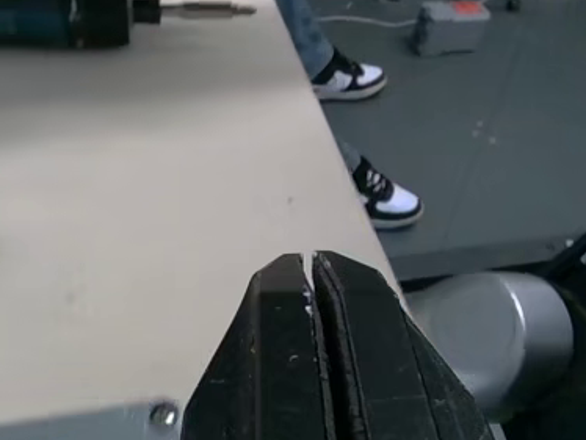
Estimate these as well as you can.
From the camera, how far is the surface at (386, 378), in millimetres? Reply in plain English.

From the lens, the surface at (386, 378) is about 67 millimetres away.

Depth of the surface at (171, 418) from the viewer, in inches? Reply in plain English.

The estimated depth of the surface at (171, 418) from the camera is 6.1 inches.

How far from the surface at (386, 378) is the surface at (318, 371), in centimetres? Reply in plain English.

distance from the surface at (318, 371) to the surface at (386, 378) is roughly 0.7 centimetres

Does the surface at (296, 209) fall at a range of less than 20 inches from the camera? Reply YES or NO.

YES

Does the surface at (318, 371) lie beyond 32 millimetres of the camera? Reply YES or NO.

YES

